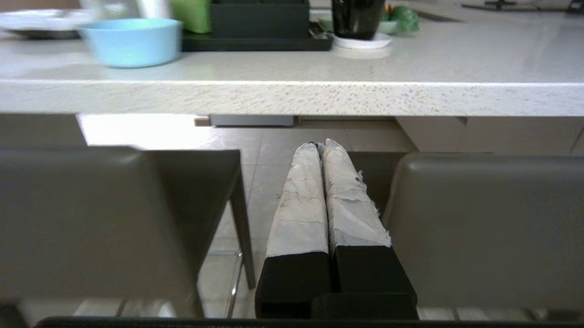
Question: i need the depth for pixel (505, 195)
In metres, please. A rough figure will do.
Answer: 0.30m

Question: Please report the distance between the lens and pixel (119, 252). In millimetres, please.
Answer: 360mm

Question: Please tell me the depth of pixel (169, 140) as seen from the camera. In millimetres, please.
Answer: 2018mm

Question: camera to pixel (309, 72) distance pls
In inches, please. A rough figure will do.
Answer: 13in

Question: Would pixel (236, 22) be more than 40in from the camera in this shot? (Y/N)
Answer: N

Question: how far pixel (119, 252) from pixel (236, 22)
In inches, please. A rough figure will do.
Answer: 14in

